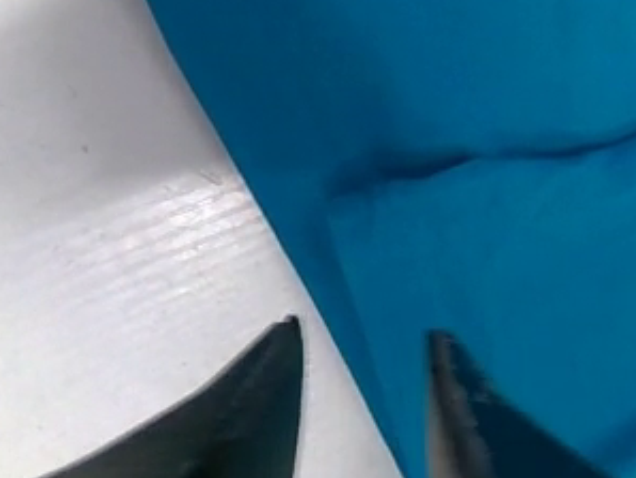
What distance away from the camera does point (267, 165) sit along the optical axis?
191 millimetres

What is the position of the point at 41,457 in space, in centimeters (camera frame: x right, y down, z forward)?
(-6.9, 5.5, 21.7)

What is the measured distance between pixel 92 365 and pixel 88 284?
2.2 cm

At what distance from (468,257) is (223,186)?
0.06 metres

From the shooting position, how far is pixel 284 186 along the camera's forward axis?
0.635 ft

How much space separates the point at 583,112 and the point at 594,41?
0.056 feet

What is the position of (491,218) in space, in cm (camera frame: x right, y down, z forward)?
(4.3, -0.5, 20.5)

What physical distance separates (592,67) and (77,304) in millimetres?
133

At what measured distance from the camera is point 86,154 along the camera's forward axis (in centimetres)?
18.5

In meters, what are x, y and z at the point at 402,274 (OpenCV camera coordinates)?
(0.021, 0.009, 0.208)

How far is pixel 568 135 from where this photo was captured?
0.20m

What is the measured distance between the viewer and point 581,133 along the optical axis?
0.655ft

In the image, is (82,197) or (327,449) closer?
(82,197)

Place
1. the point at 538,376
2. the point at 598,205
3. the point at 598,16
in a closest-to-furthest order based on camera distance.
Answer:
the point at 598,16 < the point at 598,205 < the point at 538,376

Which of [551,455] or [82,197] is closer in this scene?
[551,455]

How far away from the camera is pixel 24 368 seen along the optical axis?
205mm

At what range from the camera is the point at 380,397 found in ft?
0.73

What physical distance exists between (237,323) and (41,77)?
73 millimetres

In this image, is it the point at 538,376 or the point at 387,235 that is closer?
the point at 387,235

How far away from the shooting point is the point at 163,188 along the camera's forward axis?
0.19m

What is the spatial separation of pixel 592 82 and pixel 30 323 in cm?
14.4

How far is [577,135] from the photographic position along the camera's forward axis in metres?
0.20

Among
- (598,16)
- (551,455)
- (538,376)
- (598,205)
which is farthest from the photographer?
(538,376)
